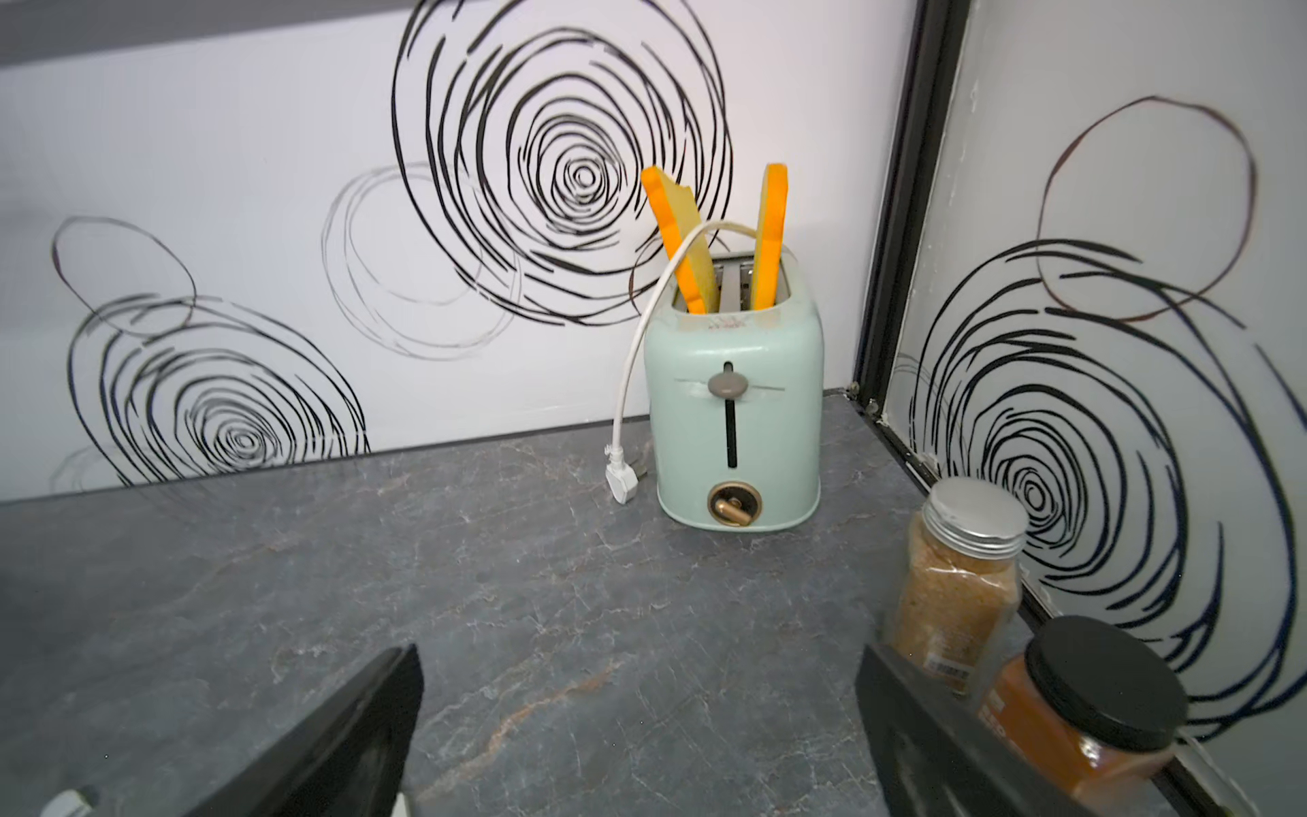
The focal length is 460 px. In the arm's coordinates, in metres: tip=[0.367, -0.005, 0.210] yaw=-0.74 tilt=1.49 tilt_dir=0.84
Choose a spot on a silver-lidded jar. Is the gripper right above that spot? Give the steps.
Silver-lidded jar: pixel (955, 588)
Spot straight below the gripper: below the image
Error right in the image ≈ 0.140 m
Error up in the image ≈ 0.100 m
Image right, in the arm's axes = (cos(yaw), sin(yaw)) = (cos(-0.74), sin(-0.74)) = (0.738, -0.674)
Image up, in the arm's axes = (-sin(yaw), cos(yaw)) = (0.674, 0.738)
Move = error right × image right + error up × image up = 0.140 × (0.738, -0.674) + 0.100 × (0.674, 0.738) = (0.171, -0.021) m
New position = tip + move = (0.367, -0.005) + (0.171, -0.021) = (0.538, -0.026) m
Length of the move = √(0.171² + (-0.021)²) = 0.172 m
Lined up (within 0.02 m)? 0.172 ≥ 0.02, so no
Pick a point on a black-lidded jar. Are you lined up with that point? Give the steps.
Black-lidded jar: pixel (1088, 714)
Spot straight below the gripper: below the image
Error right in the image ≈ 0.147 m
Error up in the image ≈ 0.034 m
Image right, in the arm's axes = (cos(yaw), sin(yaw)) = (cos(-0.74), sin(-0.74)) = (0.738, -0.674)
Image up, in the arm's axes = (-sin(yaw), cos(yaw)) = (0.674, 0.738)
Move = error right × image right + error up × image up = 0.147 × (0.738, -0.674) + 0.034 × (0.674, 0.738) = (0.131, -0.074) m
New position = tip + move = (0.367, -0.005) + (0.131, -0.074) = (0.498, -0.079) m
Length of the move = √(0.131² + (-0.074)²) = 0.150 m
Lined up (within 0.02 m)? 0.150 ≥ 0.02, so no
